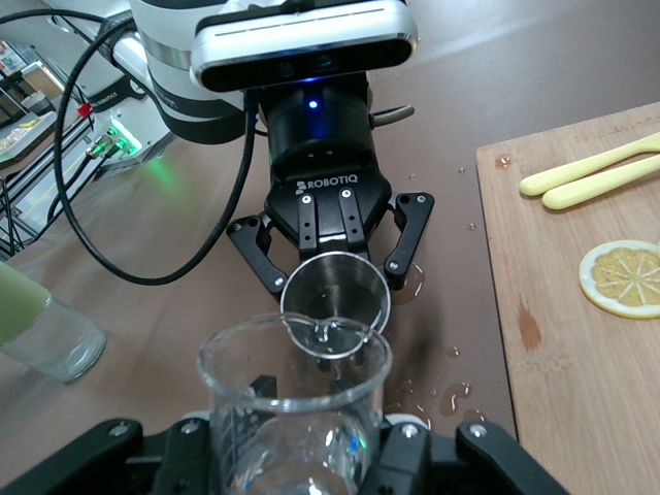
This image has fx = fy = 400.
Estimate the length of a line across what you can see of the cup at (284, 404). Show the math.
Physical size ≈ 4.6 cm
Edge pixels: (212, 404), (381, 404)
Size in the image = 381 - 212 = 169 px
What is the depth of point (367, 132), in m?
0.238
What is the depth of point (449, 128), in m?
0.481
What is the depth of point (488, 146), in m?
0.398
